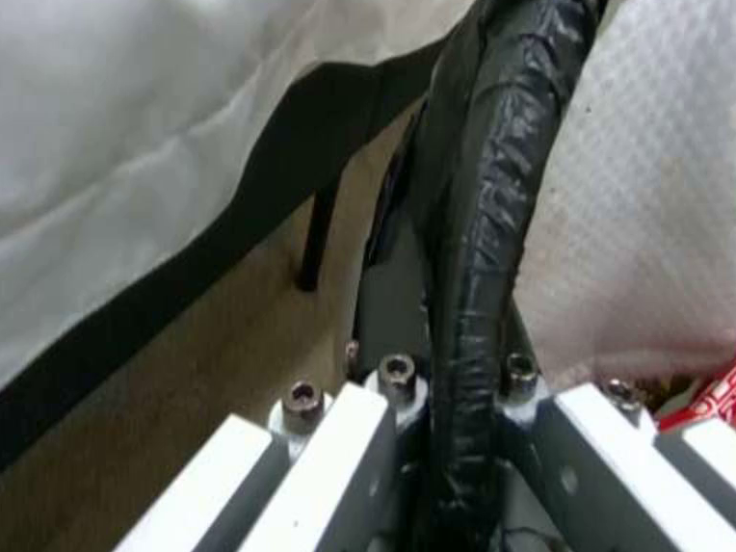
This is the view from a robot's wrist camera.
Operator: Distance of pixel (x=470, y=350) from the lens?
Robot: 88 millimeters.
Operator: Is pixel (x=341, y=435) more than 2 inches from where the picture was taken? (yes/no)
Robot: Yes.
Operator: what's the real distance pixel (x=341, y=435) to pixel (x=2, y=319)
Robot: 102 millimeters.
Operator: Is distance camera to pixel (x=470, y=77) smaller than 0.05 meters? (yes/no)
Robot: No.
